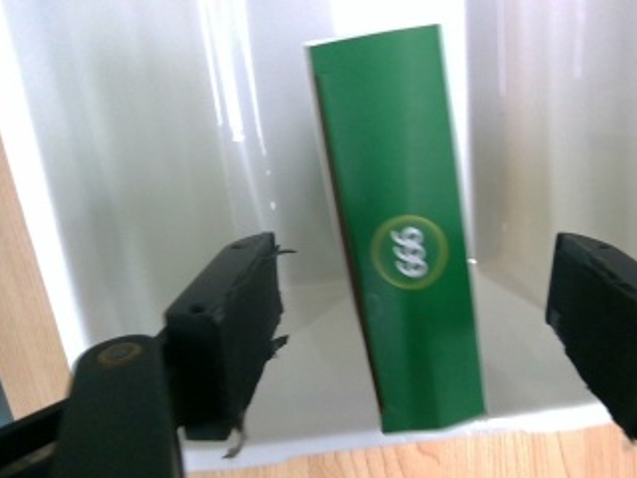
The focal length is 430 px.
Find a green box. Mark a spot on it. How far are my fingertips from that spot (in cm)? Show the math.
Where the fingertips would meet: pixel (413, 272), depth ≈ 11.2 cm
Green box: pixel (379, 72), depth ≈ 9.1 cm
Ahead = object depth - fingertip depth = 9.1 - 11.2 = -2.1 cm
Right of the fingertips ≈ -0.9 cm
Down from the fingertips ≈ -4.4 cm
Total distance = sqrt(ahead^2 + right^2 + down^2) = sqrt((-2.1)^2 + (-0.9)^2 + (-4.4)^2) = 5.0 cm
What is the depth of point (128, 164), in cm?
15.4
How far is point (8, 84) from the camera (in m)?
0.10
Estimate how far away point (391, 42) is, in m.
0.09
